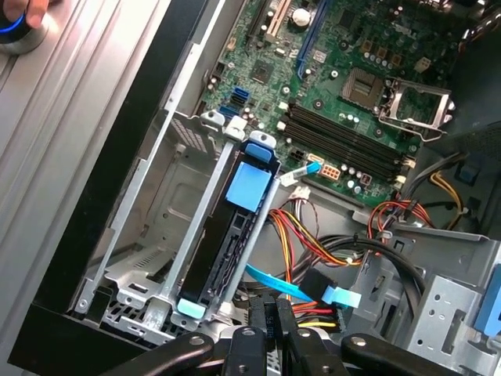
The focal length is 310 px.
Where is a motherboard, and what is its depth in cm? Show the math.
Position in the image: (311, 70)
Endpoints: (235, 24), (436, 123)
Size in pixels = √((436 - 235)² + (123 - 24)²) = 224 px
Real size ≈ 24.4 cm
Distance = focal length × real size / size in pixels = 310 × 24.4 / 224 = 33.8 cm
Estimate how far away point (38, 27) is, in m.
0.334
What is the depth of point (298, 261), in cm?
29.5
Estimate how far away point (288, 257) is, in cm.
27.9
